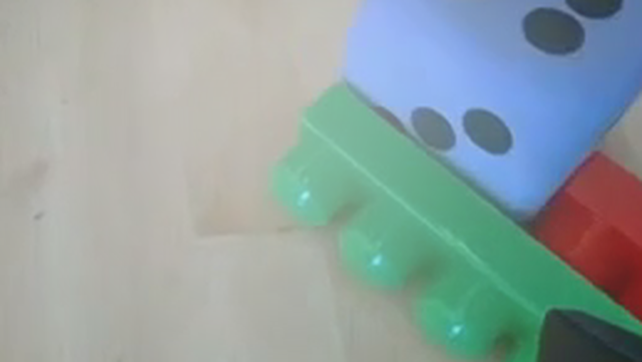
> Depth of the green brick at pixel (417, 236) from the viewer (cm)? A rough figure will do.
26cm
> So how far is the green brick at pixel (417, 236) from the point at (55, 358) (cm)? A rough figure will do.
12cm
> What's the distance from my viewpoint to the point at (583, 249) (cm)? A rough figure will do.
27cm
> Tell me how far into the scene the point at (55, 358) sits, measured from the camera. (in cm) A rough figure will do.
25cm
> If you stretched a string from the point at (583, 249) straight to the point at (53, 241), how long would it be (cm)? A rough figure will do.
17cm
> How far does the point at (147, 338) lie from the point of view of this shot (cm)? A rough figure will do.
26cm
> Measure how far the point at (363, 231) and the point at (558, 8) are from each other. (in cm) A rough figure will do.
9cm
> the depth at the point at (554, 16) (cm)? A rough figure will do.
24cm
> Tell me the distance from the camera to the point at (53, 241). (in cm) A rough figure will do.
27cm
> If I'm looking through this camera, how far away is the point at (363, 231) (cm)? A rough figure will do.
26cm
